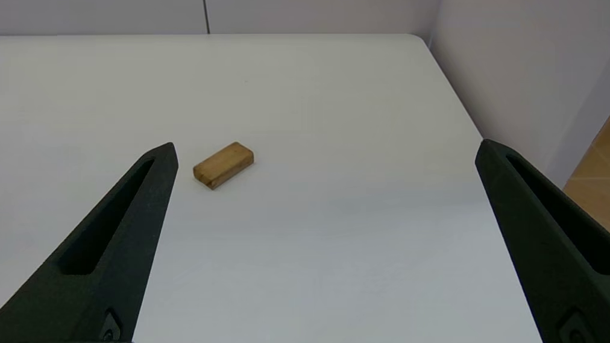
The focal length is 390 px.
Input: how far is it the slab at 223,165 to pixel 57,333
(in m) Round it.
Output: 0.33 m.
Input: how far is it pixel 462,103 to pixel 471,144
(in m) Round it.
Output: 0.15 m.
Input: how far is it pixel 70,178 to pixel 405,75
(in m) Round it.
Output: 0.46 m.
Input: how far is it pixel 353,342 to pixel 359,60
(in m) Round it.
Output: 0.46 m.
Input: Could you estimate how far pixel 70,178 is from the camera in m? Round it.
Output: 0.39 m.
Input: I'm trying to tell which is farther from the camera, pixel 57,333 or the slab at 223,165.
Output: The slab at 223,165.
Input: Find the distance between pixel 471,144 and the camera. (in m) Round it.
Output: 0.45 m.
Input: Pixel 353,342 or pixel 462,103: which one is farther away from the camera?
Output: Pixel 462,103.
